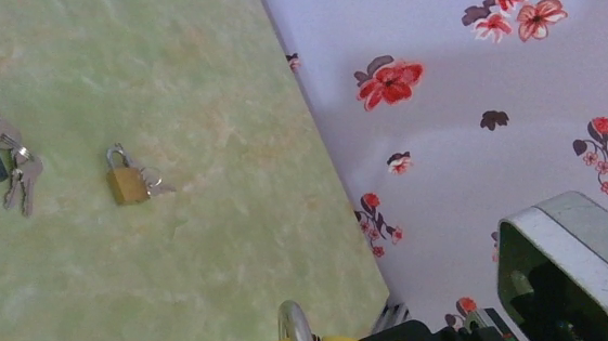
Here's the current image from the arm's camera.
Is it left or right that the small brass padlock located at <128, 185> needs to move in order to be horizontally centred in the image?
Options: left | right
right

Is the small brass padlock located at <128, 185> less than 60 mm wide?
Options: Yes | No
Yes

